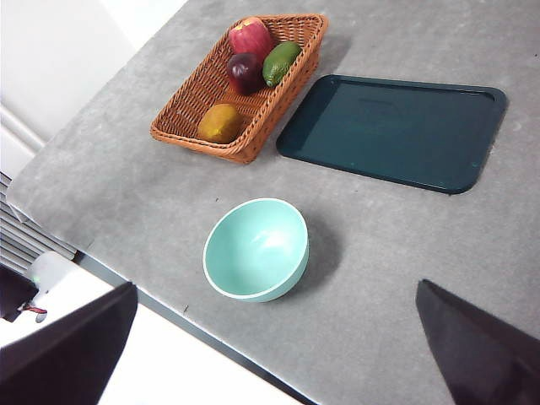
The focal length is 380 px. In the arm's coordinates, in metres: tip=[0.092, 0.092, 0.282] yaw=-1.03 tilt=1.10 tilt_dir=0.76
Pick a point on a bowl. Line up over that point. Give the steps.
Bowl: pixel (256, 249)
Spot straight below the gripper: below the picture
Offset right in the picture ~ -0.130 m
Offset up in the picture ~ 0.189 m
Picture right, in the arm's axes = (cos(yaw), sin(yaw)) = (cos(-1.03), sin(-1.03)) = (0.515, -0.857)
Picture up, in the arm's axes = (-sin(yaw), cos(yaw)) = (0.857, 0.515)
Move = offset right * picture right + offset up * picture up = -0.130 * (0.515, -0.857) + 0.189 * (0.857, 0.515) = (0.095, 0.209) m
New position = tip + move = (0.092, 0.092) + (0.095, 0.209) = (0.187, 0.301) m
Length of the move = sqrt(0.095**2 + 0.209**2) = 0.230 m
Lined up before moving (within 0.02 m)? 0.230 >= 0.02, so no
